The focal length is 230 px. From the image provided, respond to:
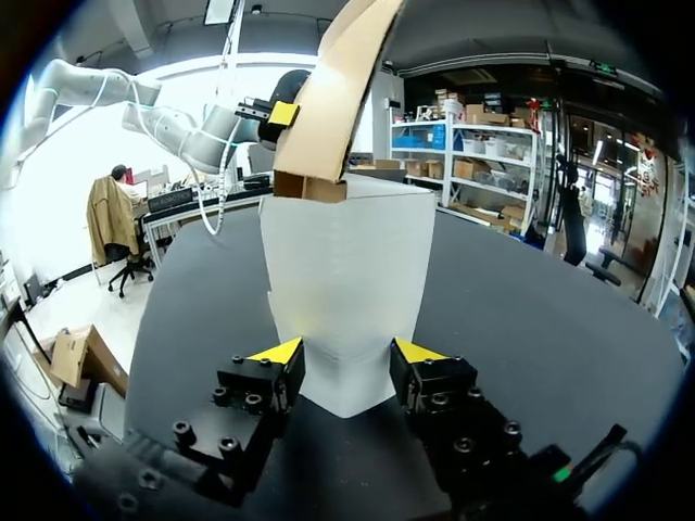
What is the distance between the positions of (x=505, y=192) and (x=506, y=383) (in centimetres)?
255.5

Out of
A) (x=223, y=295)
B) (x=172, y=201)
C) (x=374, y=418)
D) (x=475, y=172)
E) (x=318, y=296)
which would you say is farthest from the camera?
(x=475, y=172)

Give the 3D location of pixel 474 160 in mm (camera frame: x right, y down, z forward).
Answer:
(1526, -1244, 2325)

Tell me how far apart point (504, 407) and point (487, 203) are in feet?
10.45

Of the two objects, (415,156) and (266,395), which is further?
(415,156)

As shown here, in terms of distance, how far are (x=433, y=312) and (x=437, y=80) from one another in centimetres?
433.8

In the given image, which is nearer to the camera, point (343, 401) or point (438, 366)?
point (438, 366)

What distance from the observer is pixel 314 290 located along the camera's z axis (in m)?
0.09

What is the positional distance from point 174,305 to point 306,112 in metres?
0.27

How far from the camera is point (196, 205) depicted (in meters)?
1.09

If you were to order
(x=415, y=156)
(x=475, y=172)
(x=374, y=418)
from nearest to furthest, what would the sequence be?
(x=374, y=418) → (x=475, y=172) → (x=415, y=156)

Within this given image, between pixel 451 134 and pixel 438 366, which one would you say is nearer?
pixel 438 366

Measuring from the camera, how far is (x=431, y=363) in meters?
0.08

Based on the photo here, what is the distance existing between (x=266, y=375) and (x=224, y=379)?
0.02 meters

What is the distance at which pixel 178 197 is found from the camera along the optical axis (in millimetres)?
1072

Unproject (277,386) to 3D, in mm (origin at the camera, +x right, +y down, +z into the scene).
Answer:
(-27, 47, 73)

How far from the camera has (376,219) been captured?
0.08 meters

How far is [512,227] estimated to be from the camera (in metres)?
2.10

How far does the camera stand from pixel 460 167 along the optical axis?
7.968 ft

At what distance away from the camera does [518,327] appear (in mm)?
189

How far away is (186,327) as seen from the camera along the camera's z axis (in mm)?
192

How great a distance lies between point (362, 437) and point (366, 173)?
216.3 centimetres

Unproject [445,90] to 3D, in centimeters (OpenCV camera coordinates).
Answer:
(137.2, -244.9, 239.5)
